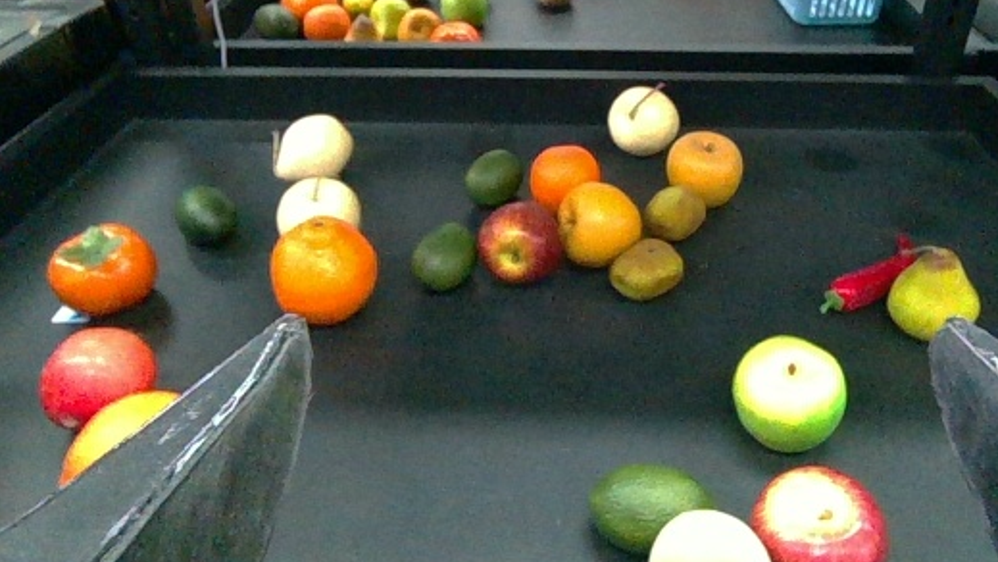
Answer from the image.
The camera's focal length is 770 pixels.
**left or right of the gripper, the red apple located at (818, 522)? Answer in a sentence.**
With the gripper as reference, the red apple located at (818, 522) sits to the right.

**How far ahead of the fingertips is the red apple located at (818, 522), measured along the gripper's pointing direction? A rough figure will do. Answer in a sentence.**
The along-axis distance from the fingertips to the red apple located at (818, 522) works out to 0.22 meters.

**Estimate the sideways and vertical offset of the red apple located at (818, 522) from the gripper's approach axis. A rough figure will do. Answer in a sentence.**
In the end effector's frame, pointing the fingers straight at the red apple located at (818, 522) calls for a shift of 0.15 meters right and 0.35 meters down.

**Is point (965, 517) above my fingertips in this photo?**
No.

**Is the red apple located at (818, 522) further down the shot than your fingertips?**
Yes.

